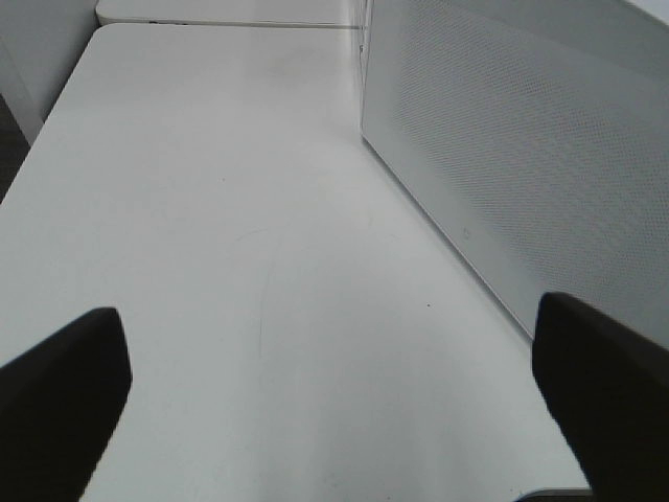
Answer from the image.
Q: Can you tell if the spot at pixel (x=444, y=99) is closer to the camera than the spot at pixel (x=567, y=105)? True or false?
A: false
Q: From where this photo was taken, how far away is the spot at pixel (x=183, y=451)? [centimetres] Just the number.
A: 34.0
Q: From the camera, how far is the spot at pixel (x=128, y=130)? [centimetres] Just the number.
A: 55.2
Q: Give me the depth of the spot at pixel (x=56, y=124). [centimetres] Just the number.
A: 55.6
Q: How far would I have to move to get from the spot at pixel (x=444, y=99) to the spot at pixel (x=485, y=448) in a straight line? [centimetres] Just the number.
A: 24.8
